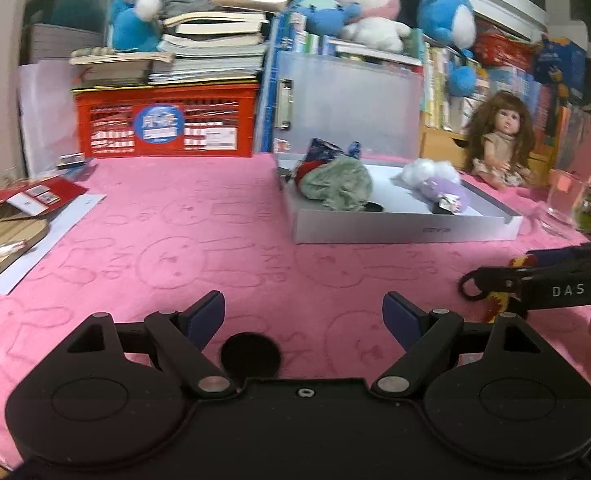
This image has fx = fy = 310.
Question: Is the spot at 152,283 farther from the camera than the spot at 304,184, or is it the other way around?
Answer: spot at 304,184

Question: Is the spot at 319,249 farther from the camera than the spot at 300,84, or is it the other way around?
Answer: spot at 300,84

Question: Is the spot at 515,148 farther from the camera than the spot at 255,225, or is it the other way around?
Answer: spot at 515,148

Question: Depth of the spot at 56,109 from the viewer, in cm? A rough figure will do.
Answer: 40

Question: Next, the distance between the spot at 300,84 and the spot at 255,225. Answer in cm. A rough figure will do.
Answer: 37

